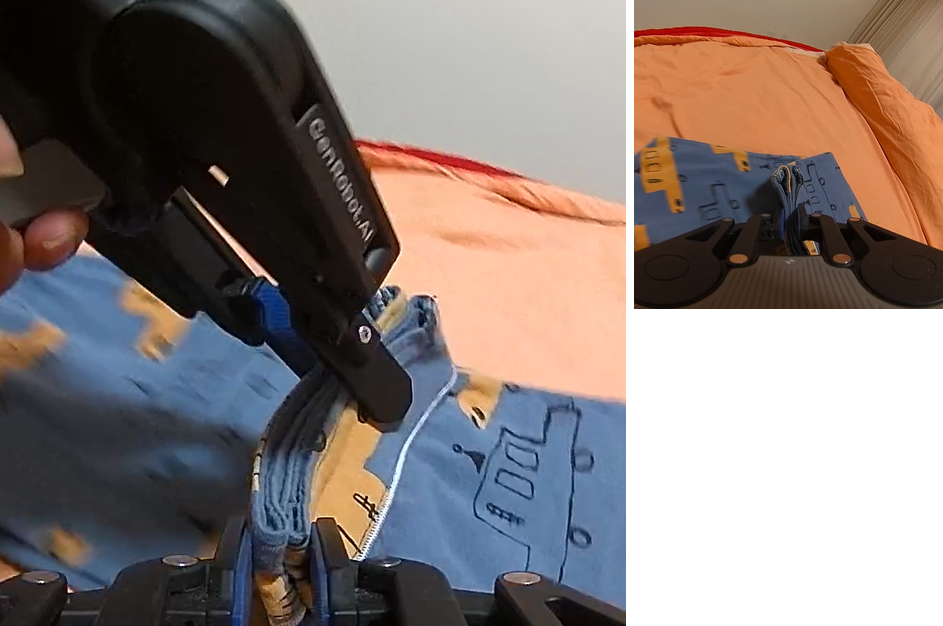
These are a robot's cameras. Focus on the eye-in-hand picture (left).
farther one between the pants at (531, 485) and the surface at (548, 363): The surface at (548, 363).
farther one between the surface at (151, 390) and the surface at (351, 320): The surface at (151, 390).
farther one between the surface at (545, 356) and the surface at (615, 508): The surface at (545, 356).
